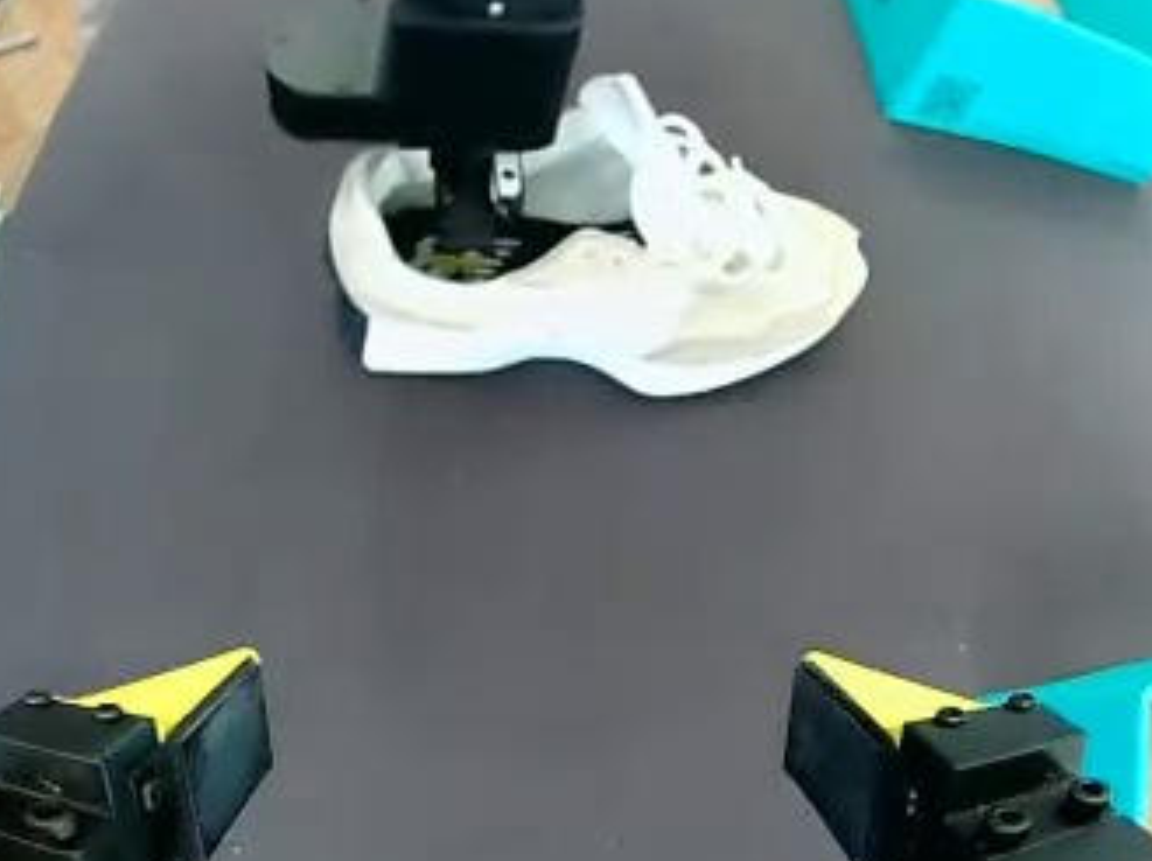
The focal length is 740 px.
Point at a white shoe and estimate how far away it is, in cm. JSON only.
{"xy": [737, 274], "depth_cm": 34.4}
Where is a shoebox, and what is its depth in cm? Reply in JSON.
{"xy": [1101, 82], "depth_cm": 39.0}
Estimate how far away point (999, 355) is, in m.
0.420
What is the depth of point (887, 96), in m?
0.476
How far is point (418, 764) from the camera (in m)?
0.331
